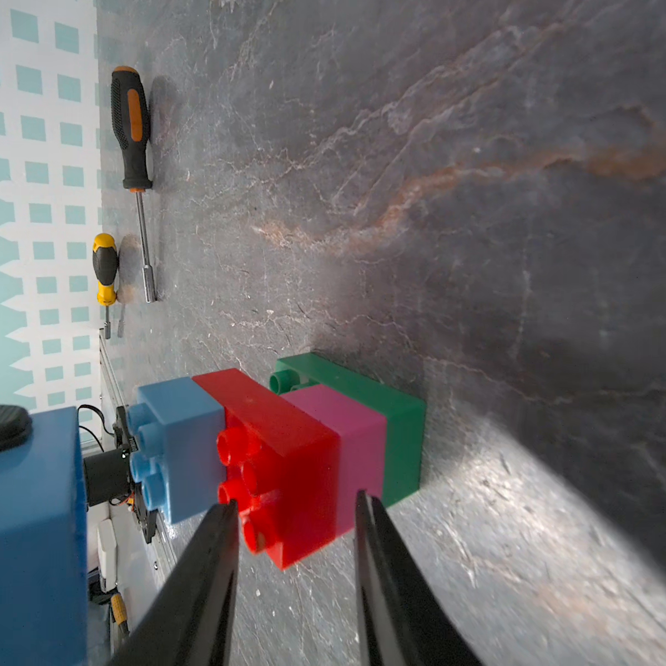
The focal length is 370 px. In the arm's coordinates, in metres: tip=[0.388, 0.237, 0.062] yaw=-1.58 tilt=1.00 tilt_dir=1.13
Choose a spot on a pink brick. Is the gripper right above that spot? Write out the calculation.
Pink brick: pixel (358, 424)
Going straight down, the gripper lands at: (432, 477)
Error right in the image ~ -0.006 m
Error up in the image ~ 0.021 m
Image right, in the arm's axes = (cos(yaw), sin(yaw)) = (cos(-1.58), sin(-1.58)) = (-0.009, -1.000)
Image up, in the arm's axes = (-sin(yaw), cos(yaw)) = (1.000, -0.009)
Move = error right * image right + error up * image up = -0.006 * (-0.009, -1.000) + 0.021 * (1.000, -0.009) = (0.021, 0.006) m
Goal = tip + move = (0.388, 0.237) + (0.021, 0.006) = (0.409, 0.243) m
Distance to move = sqrt(0.021**2 + 0.006**2) = 0.022 m
Lined up (within 0.02 m)? 0.022 >= 0.02, so no
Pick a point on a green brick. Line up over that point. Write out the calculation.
Green brick: pixel (302, 371)
Going straight down, the gripper lands at: (432, 477)
Error right in the image ~ -0.050 m
Error up in the image ~ 0.026 m
Image right, in the arm's axes = (cos(yaw), sin(yaw)) = (cos(-1.58), sin(-1.58)) = (-0.009, -1.000)
Image up, in the arm's axes = (-sin(yaw), cos(yaw)) = (1.000, -0.009)
Move = error right * image right + error up * image up = -0.050 * (-0.009, -1.000) + 0.026 * (1.000, -0.009) = (0.026, 0.050) m
Goal = tip + move = (0.388, 0.237) + (0.026, 0.050) = (0.414, 0.287) m
Distance to move = sqrt(0.026**2 + 0.050**2) = 0.056 m
Lined up already (within 0.02 m)? 0.056 >= 0.02, so no
